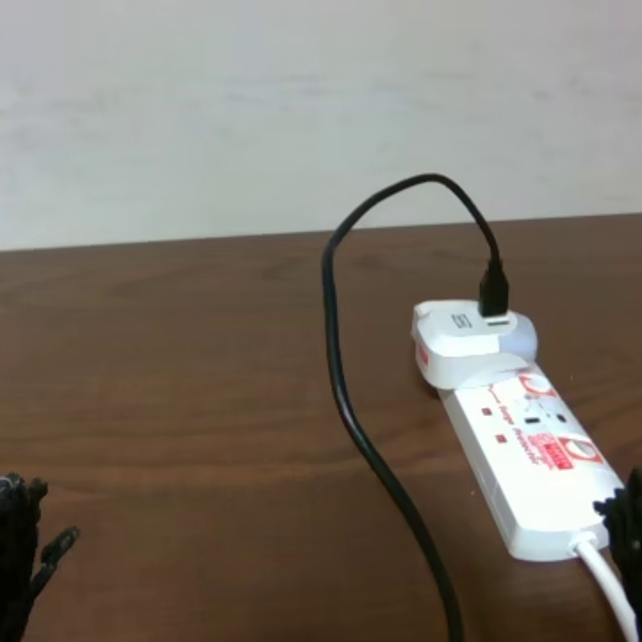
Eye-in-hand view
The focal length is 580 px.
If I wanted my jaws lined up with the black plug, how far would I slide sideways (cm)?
Right 11 centimetres
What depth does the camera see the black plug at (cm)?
35 centimetres
